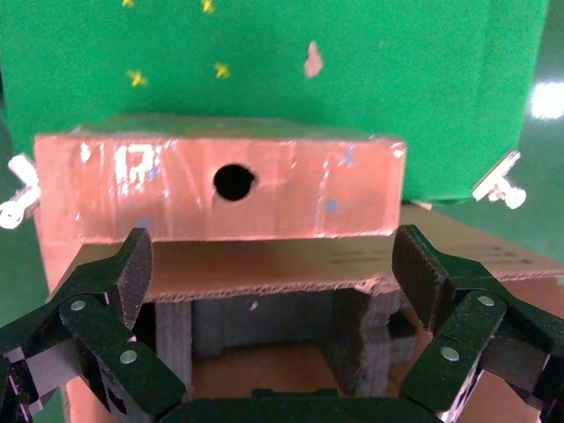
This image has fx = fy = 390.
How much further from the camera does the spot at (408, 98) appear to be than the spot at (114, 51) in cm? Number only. 7.4
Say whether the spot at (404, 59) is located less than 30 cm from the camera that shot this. No
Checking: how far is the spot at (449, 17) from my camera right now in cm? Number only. 40.7
